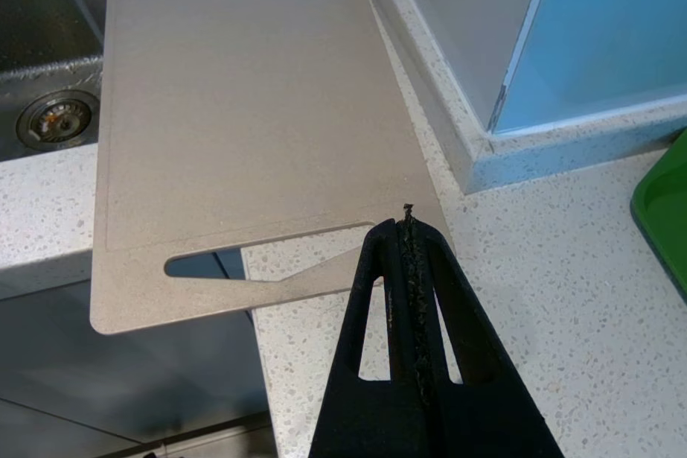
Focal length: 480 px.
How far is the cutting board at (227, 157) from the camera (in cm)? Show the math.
True size ≈ 24.9 cm
Edges: (98, 157), (423, 157)
Apparent size = 423 - 98 = 325 px
Distance from the camera = focal length * true size / apparent size = 480 * 24.9 / 325 = 36.8 cm
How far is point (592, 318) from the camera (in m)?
0.31
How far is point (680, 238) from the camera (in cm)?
33.9
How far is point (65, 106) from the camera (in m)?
0.69
